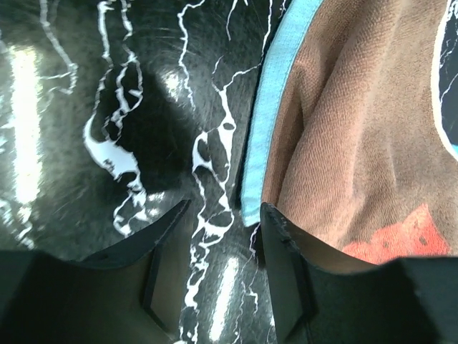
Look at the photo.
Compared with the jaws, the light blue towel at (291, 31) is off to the right.
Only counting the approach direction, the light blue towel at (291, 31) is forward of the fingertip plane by 7.1 centimeters.
